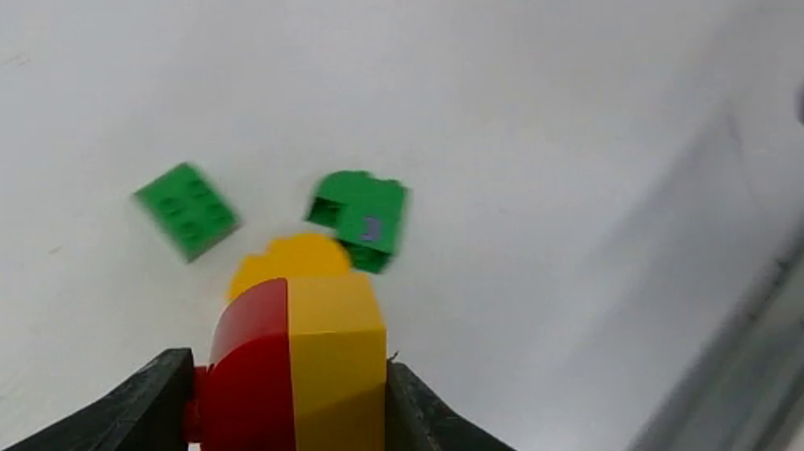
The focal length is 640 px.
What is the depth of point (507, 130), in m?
0.386
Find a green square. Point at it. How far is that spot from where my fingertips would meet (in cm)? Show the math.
Where the fingertips would meet: at (284, 375), depth ≈ 14.9 cm
Green square: at (182, 201), depth ≈ 31.8 cm
Ahead = object depth − fingertip depth = 31.8 − 14.9 = 16.9 cm
Right of the fingertips ≈ -5.7 cm
Down from the fingertips ≈ -6.8 cm
Distance = √(ahead² + right² + down²) = √(16.9² + (-5.7)² + (-6.8)²) = 19.1 cm
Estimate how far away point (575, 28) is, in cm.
41.9
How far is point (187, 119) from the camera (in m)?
0.354
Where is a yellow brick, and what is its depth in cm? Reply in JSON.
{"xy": [337, 330], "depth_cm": 12.7}
